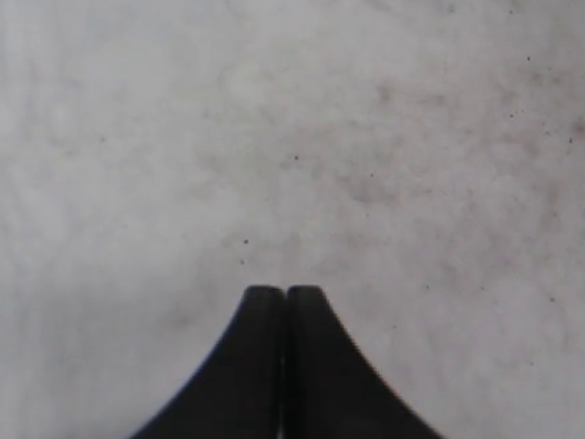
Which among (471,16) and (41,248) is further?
(471,16)

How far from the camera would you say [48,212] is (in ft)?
0.70

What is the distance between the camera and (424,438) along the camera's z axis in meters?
0.07

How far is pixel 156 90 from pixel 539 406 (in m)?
0.18

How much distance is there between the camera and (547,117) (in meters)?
0.29

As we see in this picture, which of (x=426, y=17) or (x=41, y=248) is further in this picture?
(x=426, y=17)

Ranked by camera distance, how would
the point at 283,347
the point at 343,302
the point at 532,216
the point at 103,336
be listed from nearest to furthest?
1. the point at 283,347
2. the point at 103,336
3. the point at 343,302
4. the point at 532,216

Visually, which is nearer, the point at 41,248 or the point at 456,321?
the point at 41,248

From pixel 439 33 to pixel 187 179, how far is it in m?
0.13

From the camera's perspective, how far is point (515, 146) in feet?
0.91

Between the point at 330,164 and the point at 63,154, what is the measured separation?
9.7 centimetres

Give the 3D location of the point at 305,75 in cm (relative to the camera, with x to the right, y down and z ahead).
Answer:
(0.5, -5.8, 25.7)

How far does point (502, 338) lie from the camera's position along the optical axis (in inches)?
9.83

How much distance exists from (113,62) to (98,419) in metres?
0.12

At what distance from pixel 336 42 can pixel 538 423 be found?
16.3 centimetres

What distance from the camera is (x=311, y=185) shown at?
9.61 inches

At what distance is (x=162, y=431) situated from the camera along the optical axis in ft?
0.24

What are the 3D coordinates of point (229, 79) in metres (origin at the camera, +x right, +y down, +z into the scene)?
(-0.024, -0.054, 0.246)

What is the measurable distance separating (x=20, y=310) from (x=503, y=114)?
0.20 meters

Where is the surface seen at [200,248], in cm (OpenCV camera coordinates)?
(-3.1, 1.0, 22.4)

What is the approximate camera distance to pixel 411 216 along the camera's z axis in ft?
0.83

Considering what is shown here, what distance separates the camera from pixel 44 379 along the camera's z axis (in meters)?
0.20

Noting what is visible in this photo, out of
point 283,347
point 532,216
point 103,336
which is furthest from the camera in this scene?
point 532,216
